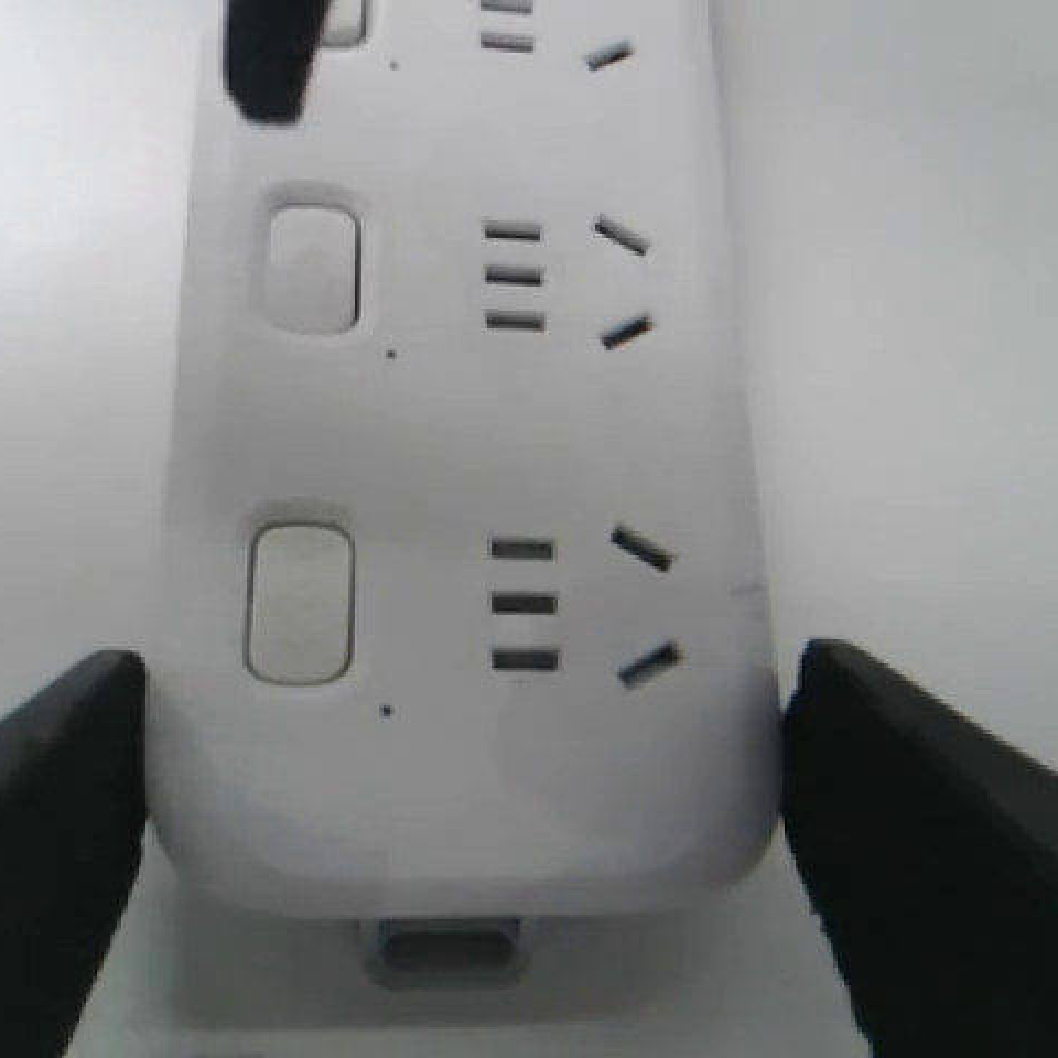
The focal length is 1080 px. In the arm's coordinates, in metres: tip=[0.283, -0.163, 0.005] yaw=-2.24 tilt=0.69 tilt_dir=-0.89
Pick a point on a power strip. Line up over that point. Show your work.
Power strip: at (466, 682)
Going straight down, the gripper lands at: (473, 768)
Error right in the picture: about -0.002 m
Error up in the picture: about 0.009 m
Picture right, in the arm's axes = (cos(yaw), sin(yaw)) = (cos(-2.24), sin(-2.24)) = (-0.620, -0.784)
Picture up, in the arm's axes = (-sin(yaw), cos(yaw)) = (0.784, -0.620)
Move = error right * picture right + error up * picture up = -0.002 * (-0.620, -0.784) + 0.009 * (0.784, -0.620) = (0.008, -0.004) m
Goal = tip + move = (0.283, -0.163) + (0.008, -0.004) = (0.291, -0.167) m
Distance to move = sqrt(0.008^2 + (-0.004)^2) = 0.009 m
Already lined up (within 0.02 m)? 0.009 < 0.02, so yes
